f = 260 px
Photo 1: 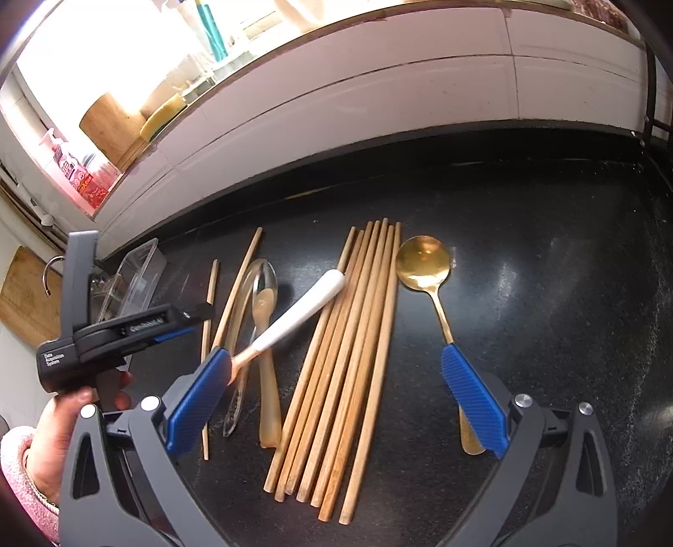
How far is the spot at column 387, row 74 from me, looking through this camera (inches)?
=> The depth at the spot at column 387, row 74 is 7.2 inches.
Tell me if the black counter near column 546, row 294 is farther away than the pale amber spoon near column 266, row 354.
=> Nope
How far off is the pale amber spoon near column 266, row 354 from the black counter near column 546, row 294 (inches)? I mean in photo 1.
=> Between the black counter near column 546, row 294 and the pale amber spoon near column 266, row 354, the distance is 8.7 inches.
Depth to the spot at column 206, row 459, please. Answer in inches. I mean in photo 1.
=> The spot at column 206, row 459 has a depth from the camera of 6.7 inches.
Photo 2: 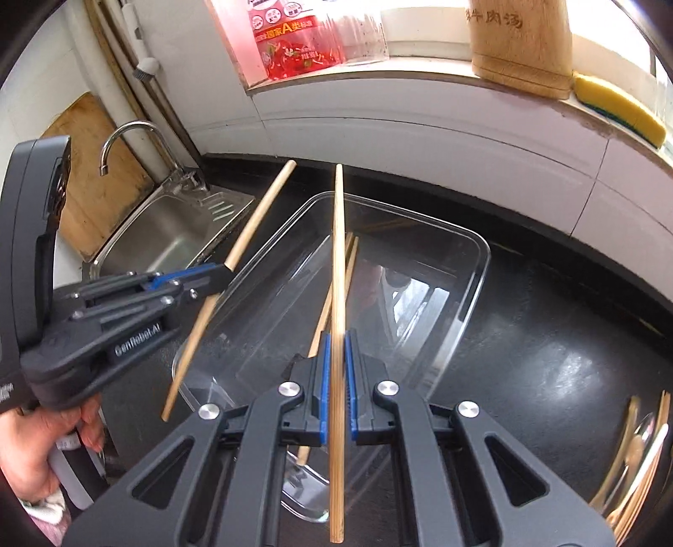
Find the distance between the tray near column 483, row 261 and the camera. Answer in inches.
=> The depth at the tray near column 483, row 261 is 7.6 inches.
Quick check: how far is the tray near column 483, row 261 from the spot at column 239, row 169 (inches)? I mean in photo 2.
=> The tray near column 483, row 261 and the spot at column 239, row 169 sit about 19.4 inches from each other.
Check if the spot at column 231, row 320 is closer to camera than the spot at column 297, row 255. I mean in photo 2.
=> Yep
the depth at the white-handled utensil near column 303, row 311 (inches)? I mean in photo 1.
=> Along the camera's viewing axis, the white-handled utensil near column 303, row 311 is 7.8 inches out.
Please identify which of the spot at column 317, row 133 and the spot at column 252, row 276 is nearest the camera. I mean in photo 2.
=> Measured from the camera, the closer of the spot at column 317, row 133 and the spot at column 252, row 276 is the spot at column 252, row 276.
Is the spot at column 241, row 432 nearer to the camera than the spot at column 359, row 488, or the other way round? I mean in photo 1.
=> Between the spot at column 359, row 488 and the spot at column 241, row 432, the one that comes first in depth is the spot at column 359, row 488.
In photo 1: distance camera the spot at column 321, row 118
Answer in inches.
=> The depth at the spot at column 321, row 118 is 9.3 inches.
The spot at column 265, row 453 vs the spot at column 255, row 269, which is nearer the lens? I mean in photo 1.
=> Of the spot at column 265, row 453 and the spot at column 255, row 269, the one in front from the camera's view is the spot at column 265, row 453.
